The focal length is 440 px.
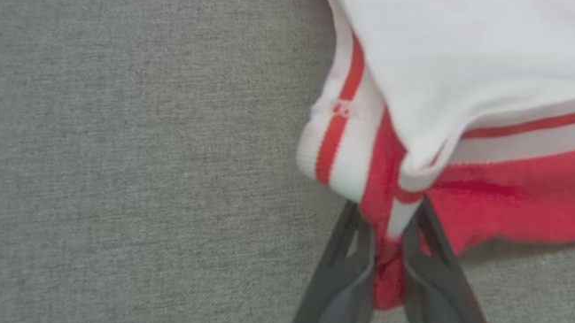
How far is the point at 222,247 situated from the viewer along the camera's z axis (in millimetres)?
148

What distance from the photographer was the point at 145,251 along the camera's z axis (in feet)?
0.49

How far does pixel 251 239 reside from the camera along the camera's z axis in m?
0.15

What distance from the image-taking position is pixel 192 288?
0.469ft

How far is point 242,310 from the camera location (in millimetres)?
139

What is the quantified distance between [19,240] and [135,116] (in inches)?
2.12

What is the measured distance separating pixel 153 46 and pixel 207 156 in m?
0.05

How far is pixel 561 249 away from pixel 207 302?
0.12m

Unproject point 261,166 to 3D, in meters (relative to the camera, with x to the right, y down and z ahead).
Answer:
(-0.009, 0.002, 0.158)

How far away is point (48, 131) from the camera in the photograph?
0.550 ft

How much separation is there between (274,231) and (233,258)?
0.62 inches

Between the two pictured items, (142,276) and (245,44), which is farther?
(245,44)

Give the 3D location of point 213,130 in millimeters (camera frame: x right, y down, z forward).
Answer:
(-26, -11, 165)

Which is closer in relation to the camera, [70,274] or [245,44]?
[70,274]

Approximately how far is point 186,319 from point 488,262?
0.333ft

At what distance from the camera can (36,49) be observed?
7.18 inches

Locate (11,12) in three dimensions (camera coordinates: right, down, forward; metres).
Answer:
(-0.108, -0.059, 0.191)

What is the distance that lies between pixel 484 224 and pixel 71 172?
0.459 ft

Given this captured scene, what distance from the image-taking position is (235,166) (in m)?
0.16

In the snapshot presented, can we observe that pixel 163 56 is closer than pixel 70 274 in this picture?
No

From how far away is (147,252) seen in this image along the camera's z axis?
148 mm
